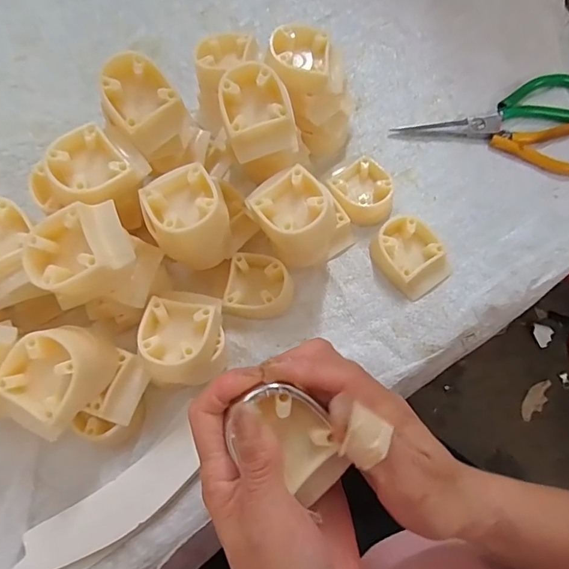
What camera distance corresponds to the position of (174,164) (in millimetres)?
365

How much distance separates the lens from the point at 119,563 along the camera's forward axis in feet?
0.95

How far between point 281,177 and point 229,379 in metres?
0.16

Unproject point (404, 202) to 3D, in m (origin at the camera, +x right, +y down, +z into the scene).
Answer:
(0.104, -0.070, 0.389)

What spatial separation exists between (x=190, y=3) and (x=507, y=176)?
0.37 metres

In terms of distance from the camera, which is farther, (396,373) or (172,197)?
(396,373)

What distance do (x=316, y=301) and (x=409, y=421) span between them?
0.503ft

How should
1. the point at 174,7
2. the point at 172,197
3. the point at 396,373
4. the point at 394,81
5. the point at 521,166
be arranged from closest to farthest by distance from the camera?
1. the point at 172,197
2. the point at 396,373
3. the point at 521,166
4. the point at 394,81
5. the point at 174,7

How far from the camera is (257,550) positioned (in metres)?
0.18

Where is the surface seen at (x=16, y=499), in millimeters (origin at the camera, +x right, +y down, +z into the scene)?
(-184, 148, 303)

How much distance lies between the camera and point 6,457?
1.025 ft

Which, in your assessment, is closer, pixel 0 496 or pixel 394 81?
pixel 0 496

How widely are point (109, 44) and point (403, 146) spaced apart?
12.44 inches

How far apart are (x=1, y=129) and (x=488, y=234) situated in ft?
1.48

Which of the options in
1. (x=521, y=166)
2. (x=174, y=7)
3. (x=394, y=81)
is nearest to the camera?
(x=521, y=166)

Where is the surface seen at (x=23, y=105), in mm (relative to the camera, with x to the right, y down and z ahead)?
(-252, -172, 436)

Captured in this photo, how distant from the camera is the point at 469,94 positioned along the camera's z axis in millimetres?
424

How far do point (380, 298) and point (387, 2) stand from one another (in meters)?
0.33

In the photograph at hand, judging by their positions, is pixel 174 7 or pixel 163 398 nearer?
pixel 163 398

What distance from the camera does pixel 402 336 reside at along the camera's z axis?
344mm

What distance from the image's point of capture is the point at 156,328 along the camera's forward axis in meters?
0.30

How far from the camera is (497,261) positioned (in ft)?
1.19

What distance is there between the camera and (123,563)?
0.29 metres
